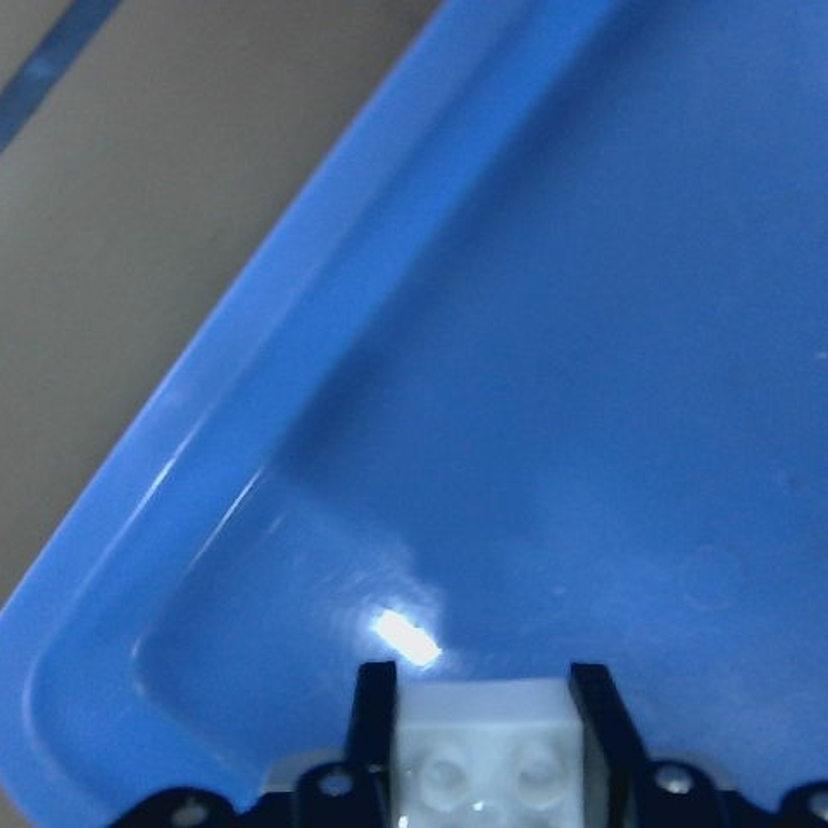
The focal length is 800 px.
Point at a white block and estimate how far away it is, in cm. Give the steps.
Pixel: (487, 751)
Endpoints: (394, 753), (582, 753)
Span in pixels = 582 − 394 = 188 px
True span ≈ 2.9 cm
Depth = focal length × true span / span in pixels = 800 × 2.9 / 188 = 12.3 cm
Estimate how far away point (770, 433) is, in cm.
20.1
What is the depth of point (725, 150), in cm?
19.7
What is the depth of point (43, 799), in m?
0.19
